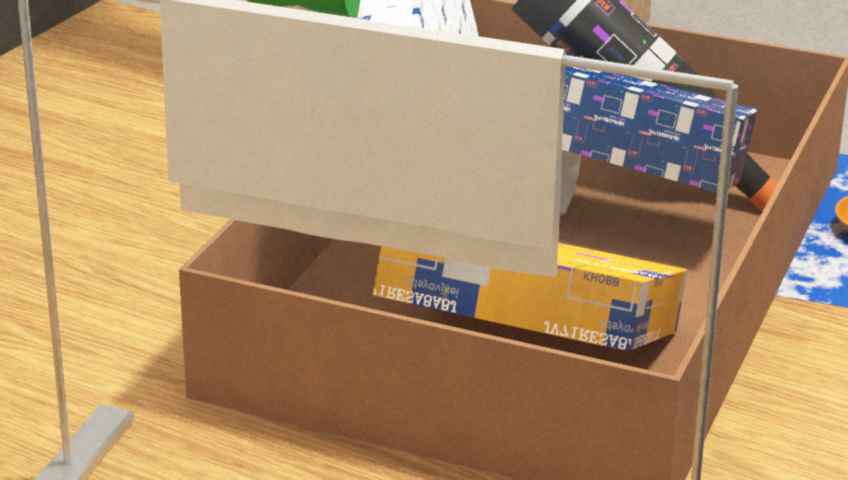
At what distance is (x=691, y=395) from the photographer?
1476 mm

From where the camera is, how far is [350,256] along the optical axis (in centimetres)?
180.2

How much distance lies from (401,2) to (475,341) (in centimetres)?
31.3

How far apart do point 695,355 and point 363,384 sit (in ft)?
0.84

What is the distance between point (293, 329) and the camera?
60.40 inches

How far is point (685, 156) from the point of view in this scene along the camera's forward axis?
174.4 centimetres

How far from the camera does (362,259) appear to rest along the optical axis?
5.899 ft

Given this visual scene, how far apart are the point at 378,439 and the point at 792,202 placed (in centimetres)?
44.5

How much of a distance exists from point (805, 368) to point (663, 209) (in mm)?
279

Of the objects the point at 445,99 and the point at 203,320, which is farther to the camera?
the point at 203,320

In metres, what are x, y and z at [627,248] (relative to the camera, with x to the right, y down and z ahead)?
(0.185, 0.008, 1.819)

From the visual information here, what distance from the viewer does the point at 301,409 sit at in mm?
1569

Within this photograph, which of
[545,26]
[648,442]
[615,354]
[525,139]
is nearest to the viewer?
[525,139]

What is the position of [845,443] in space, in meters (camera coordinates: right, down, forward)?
(0.329, 0.159, 1.564)

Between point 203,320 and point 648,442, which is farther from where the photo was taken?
point 203,320

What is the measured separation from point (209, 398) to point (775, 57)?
0.68 m

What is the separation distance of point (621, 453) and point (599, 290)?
137 mm

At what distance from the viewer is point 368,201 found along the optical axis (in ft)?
4.27

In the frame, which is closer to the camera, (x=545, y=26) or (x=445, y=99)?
(x=445, y=99)

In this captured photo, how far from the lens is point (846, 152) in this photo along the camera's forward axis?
3.34m

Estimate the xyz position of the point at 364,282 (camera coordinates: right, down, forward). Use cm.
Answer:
(-5.2, 3.7, 176.3)

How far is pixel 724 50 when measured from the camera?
6.387ft

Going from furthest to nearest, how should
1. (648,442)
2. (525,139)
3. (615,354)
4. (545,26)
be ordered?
(545,26) → (615,354) → (648,442) → (525,139)
